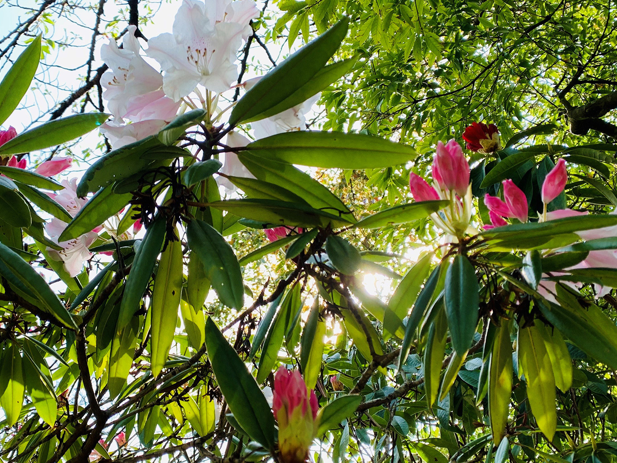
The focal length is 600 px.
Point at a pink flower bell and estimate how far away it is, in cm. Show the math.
Pixel: (451, 168)
Opposite edges: (440, 141), (460, 196)
Span in the image = sqrt((460 - 440)^2 + (196 - 141)^2) = 59 px
Actual span: about 4.5 cm
Depth = focal length * actual span / span in the image = 600 * 4.5 / 59 = 45.8 cm
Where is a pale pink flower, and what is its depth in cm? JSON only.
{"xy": [203, 43], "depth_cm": 43.1}
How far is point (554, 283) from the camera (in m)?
0.45
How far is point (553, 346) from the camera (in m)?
0.46
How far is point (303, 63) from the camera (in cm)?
36.8
